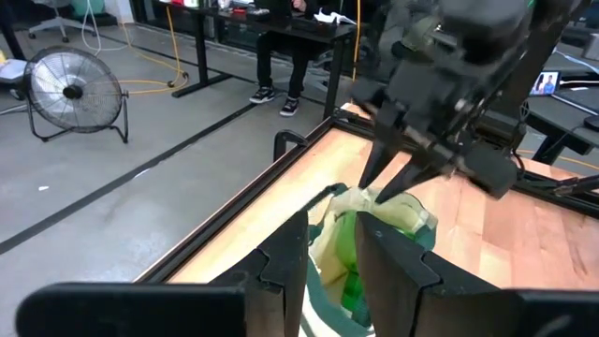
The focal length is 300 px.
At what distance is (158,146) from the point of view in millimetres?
2188

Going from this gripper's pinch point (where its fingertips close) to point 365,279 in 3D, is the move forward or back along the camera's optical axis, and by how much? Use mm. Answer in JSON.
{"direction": "back", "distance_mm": 18}

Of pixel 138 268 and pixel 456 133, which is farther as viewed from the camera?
pixel 138 268

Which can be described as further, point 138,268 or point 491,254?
point 138,268

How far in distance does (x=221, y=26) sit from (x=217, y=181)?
3212mm

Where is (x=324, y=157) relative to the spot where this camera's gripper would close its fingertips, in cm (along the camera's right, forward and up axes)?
(4.0, 58.9, 5.1)

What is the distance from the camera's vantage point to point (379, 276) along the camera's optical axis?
0.261 ft

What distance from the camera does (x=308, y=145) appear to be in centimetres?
70.9

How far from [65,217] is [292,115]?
1821 mm

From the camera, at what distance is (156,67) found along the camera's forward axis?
3.41 meters

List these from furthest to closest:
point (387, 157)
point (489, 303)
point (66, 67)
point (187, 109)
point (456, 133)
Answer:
point (187, 109), point (66, 67), point (387, 157), point (456, 133), point (489, 303)

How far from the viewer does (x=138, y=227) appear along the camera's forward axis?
1.56 metres

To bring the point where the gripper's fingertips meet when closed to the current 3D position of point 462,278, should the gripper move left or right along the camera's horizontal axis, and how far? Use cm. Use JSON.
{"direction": "right", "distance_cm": 2.2}

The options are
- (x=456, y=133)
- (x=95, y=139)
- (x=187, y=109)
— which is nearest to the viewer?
(x=456, y=133)

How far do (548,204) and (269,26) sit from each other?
6.371 feet

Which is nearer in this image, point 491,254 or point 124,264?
point 491,254

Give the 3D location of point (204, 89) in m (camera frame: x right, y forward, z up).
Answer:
(-0.994, 3.070, 0.834)

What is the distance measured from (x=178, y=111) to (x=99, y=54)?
184.3 centimetres

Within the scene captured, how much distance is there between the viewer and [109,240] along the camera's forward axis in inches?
58.43

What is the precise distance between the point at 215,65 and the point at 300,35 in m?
1.96

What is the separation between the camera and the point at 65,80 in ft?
6.46

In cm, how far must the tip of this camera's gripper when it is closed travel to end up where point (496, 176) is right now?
22.6

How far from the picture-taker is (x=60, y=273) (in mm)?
1314

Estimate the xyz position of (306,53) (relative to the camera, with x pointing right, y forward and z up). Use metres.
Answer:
(0.034, 2.446, 0.952)

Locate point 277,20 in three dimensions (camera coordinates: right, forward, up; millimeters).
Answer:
(-178, 2167, 1088)

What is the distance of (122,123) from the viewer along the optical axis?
7.670 ft

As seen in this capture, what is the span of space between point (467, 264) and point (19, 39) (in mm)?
4771
